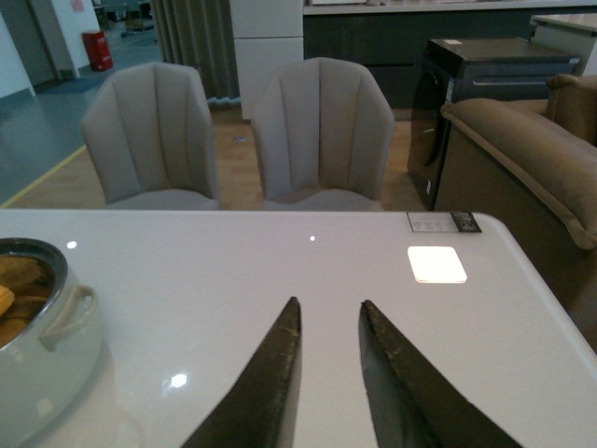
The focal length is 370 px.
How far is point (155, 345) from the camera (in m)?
0.52
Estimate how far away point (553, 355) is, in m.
0.50
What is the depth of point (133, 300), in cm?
59.2
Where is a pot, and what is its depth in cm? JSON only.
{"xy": [42, 364], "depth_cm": 36.9}
